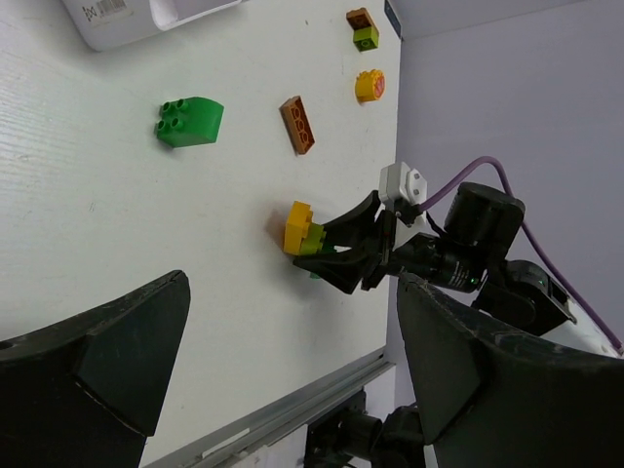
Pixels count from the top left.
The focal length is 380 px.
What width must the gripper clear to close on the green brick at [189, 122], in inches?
approximately 1.4 inches

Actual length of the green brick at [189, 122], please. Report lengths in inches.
approximately 2.1 inches

